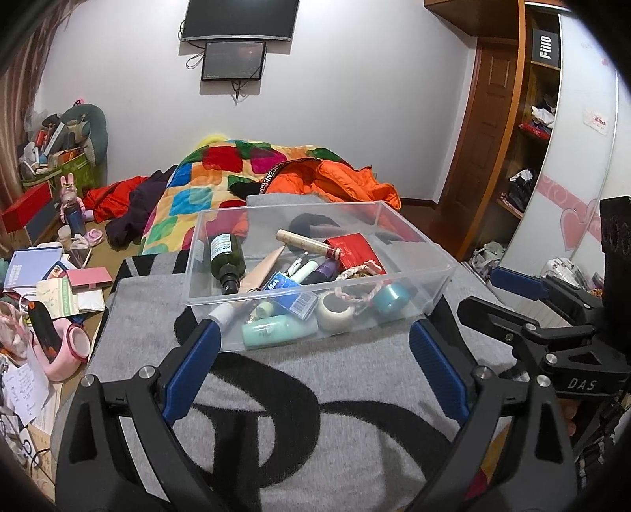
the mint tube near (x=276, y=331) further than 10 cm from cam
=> Yep
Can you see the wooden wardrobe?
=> Yep
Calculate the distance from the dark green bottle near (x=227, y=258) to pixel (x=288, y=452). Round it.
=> ~20 cm
